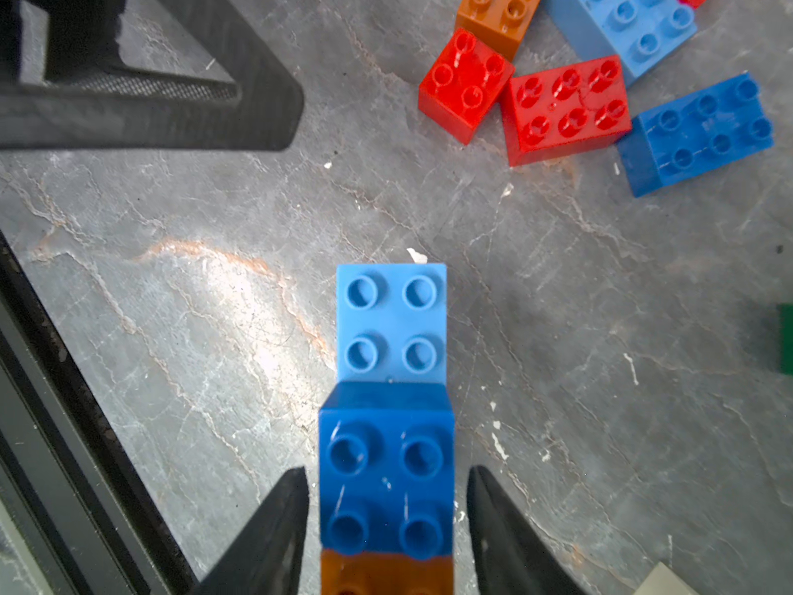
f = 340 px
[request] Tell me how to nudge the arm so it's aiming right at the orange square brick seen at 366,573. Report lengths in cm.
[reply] 0.5 centimetres left, 0.4 centimetres down
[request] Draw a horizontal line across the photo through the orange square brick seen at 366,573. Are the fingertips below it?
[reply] no
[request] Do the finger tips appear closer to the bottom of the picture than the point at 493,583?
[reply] no
